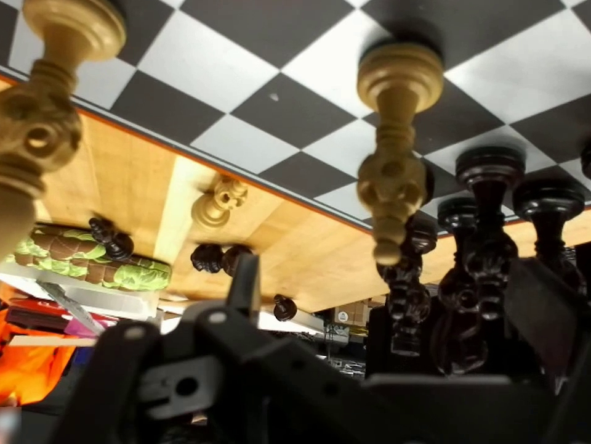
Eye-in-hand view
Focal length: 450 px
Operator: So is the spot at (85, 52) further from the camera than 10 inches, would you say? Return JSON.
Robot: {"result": false}
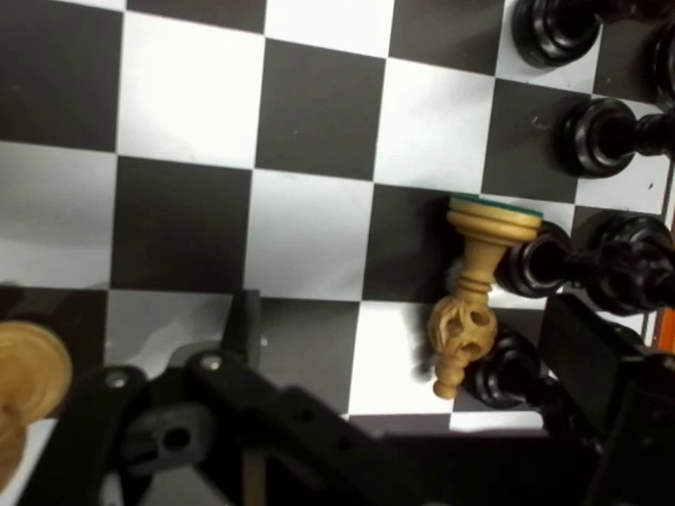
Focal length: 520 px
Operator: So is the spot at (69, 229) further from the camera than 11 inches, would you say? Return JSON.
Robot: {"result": false}
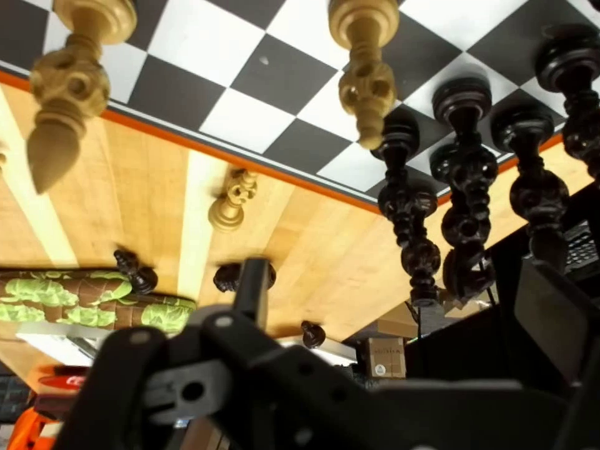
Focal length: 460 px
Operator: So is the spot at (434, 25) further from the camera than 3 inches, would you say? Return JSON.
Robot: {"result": true}
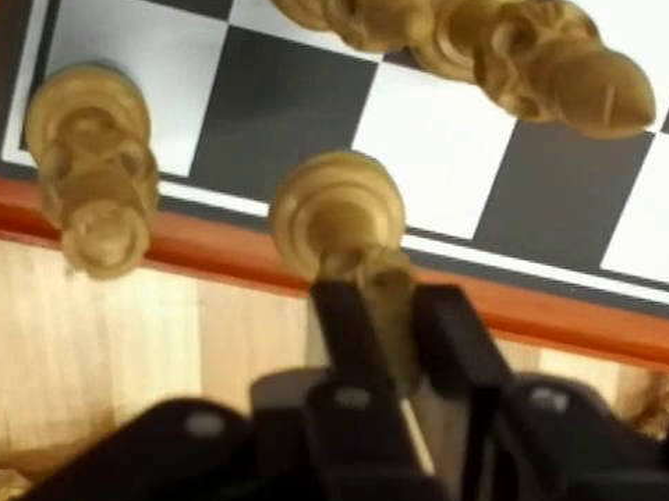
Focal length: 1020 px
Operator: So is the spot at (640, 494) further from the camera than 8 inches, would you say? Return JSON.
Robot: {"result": false}
